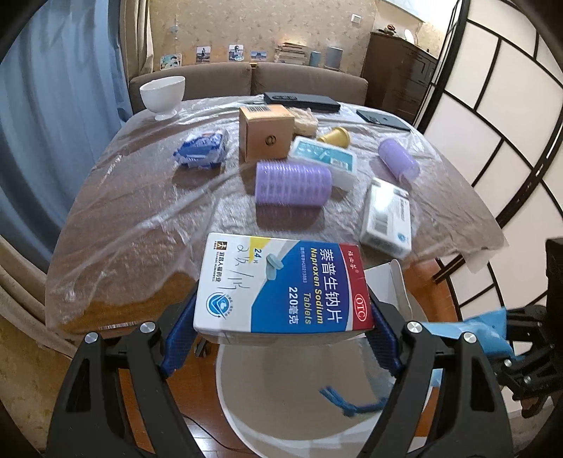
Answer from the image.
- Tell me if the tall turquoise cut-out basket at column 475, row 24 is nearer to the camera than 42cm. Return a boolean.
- I don't see a tall turquoise cut-out basket.
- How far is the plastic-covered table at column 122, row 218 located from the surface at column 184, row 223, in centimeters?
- Close to 7.4cm.
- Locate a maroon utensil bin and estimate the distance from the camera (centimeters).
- I don't see any maroon utensil bin in this image.
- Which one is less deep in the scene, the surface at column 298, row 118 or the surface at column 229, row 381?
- The surface at column 229, row 381 is closer to the camera.
